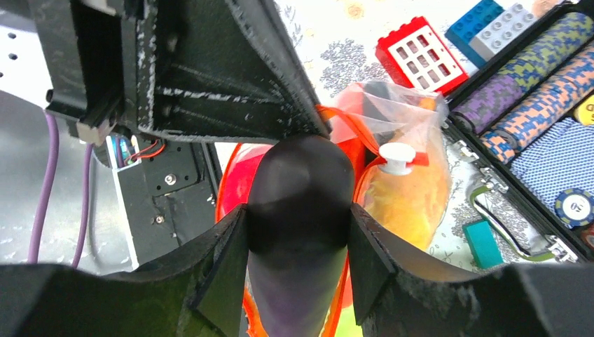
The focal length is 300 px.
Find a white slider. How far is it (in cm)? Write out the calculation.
Location: (398, 154)
Edge pixels: (397, 142), (397, 175)
Size in pixels = 175 − 142 = 33 px
True size ≈ 1.7 cm
Distance from the camera = focal length × true size ÷ size in pixels = 300 × 1.7 ÷ 33 = 15.5 cm
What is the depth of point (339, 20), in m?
0.407
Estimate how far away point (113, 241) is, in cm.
39.8
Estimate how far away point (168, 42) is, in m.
0.102
